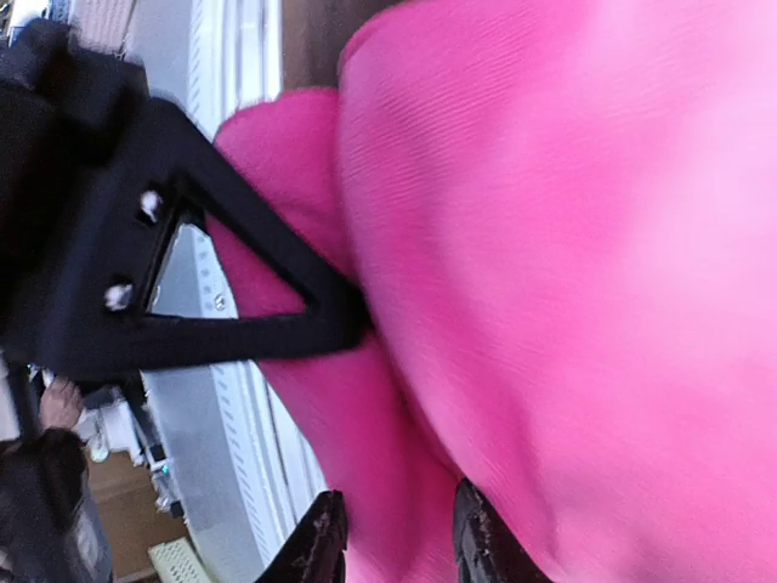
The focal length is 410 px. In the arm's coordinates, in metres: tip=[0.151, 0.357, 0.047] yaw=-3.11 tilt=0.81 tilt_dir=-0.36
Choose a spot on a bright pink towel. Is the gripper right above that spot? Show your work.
Bright pink towel: pixel (538, 176)
Where the gripper would land: (405, 506)
Error right in the picture ≈ 0.026 m
Error up in the picture ≈ 0.077 m
Picture right, in the arm's axes = (cos(yaw), sin(yaw)) = (cos(-3.11), sin(-3.11)) = (-1.000, -0.032)
Picture up, in the arm's axes = (-sin(yaw), cos(yaw)) = (0.032, -1.000)
Move = error right × picture right + error up × picture up = 0.026 × (-1.000, -0.032) + 0.077 × (0.032, -1.000) = (-0.024, -0.078) m
Goal = tip + move = (0.151, 0.357) + (-0.024, -0.078) = (0.127, 0.279) m
Length of the move = √((-0.024)² + (-0.078)²) = 0.082 m
Lined up (within 0.02 m)? 0.082 ≥ 0.02, so no
